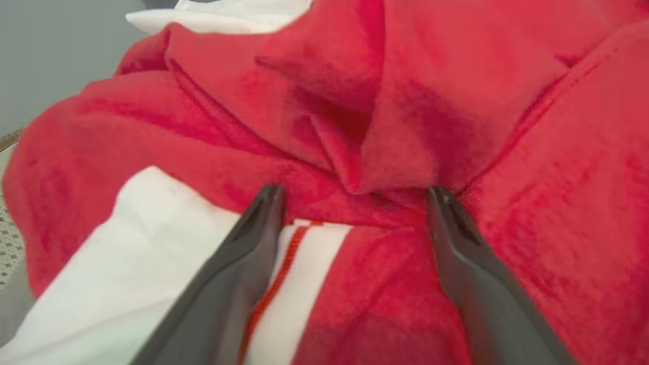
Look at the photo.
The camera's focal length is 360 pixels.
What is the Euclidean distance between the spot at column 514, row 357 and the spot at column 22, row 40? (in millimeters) Around 577 mm, point to point.
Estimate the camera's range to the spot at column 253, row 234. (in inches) It's 3.3 in away.
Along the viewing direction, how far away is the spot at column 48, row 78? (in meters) About 0.472 m from the camera.
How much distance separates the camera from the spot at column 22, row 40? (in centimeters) Depth: 42.6 cm.
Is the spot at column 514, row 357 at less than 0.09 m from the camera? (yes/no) yes
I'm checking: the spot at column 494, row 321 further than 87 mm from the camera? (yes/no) no
